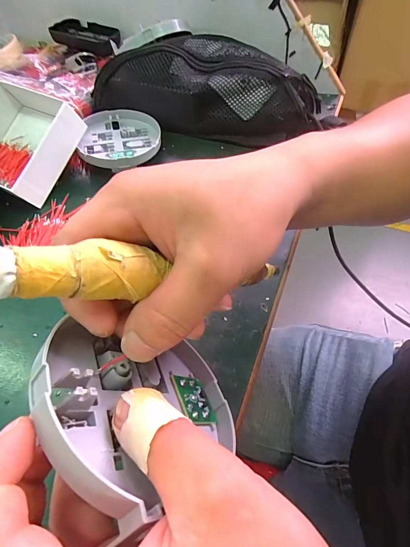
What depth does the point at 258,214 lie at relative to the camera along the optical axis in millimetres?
146

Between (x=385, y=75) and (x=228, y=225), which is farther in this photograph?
(x=385, y=75)

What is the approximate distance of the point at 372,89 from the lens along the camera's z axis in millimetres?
1119

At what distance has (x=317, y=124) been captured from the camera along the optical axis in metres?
0.408

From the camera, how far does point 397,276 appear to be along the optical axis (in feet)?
3.802

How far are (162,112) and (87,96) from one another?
12.3cm

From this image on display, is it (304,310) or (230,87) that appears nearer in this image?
(230,87)

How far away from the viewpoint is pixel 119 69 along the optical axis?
0.403 meters

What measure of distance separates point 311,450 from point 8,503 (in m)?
0.331

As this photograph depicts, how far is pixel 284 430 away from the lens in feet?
1.306

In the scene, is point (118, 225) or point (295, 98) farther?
point (295, 98)

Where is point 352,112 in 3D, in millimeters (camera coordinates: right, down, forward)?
(559, -607, 1212)

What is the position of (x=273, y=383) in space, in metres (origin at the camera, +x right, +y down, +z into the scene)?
(0.088, 0.140, 0.408)

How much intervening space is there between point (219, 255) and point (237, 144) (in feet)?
1.032

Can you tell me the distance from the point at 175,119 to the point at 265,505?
41.2 cm

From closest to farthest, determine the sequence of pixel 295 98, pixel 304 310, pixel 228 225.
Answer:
pixel 228 225 → pixel 295 98 → pixel 304 310

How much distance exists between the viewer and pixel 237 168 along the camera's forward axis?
0.154m

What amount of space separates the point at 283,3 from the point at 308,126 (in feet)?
0.510

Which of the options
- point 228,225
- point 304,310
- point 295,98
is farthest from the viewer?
point 304,310

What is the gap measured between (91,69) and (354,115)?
3.579ft

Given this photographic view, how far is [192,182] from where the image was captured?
14.0 centimetres

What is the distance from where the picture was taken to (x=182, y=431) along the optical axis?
0.389 ft

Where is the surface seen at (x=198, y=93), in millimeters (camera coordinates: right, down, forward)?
(-8, -215, 385)
